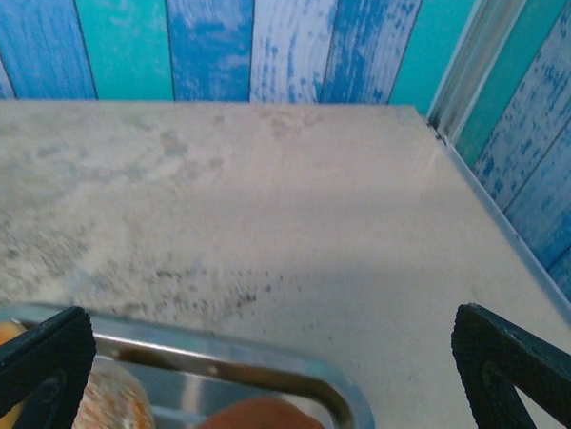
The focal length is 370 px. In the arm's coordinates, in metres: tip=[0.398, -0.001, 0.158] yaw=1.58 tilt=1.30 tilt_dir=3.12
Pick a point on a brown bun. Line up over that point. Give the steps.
Brown bun: at (262, 415)
Spot straight below the gripper: below the picture
Error right in the picture ≈ 0.006 m
Error up in the picture ≈ 0.013 m
Picture right, in the arm's axes = (cos(yaw), sin(yaw)) = (cos(1.58), sin(1.58)) = (-0.009, 1.000)
Picture up, in the arm's axes = (-sin(yaw), cos(yaw)) = (-1.000, -0.009)
Move = error right × picture right + error up × picture up = 0.006 × (-0.009, 1.000) + 0.013 × (-1.000, -0.009) = (-0.013, 0.006) m
New position = tip + move = (0.398, -0.001) + (-0.013, 0.006) = (0.385, 0.005) m
Length of the move = √((-0.013)² + 0.006²) = 0.014 m
Already lined up (within 0.02 m)? 0.014 < 0.02, so yes
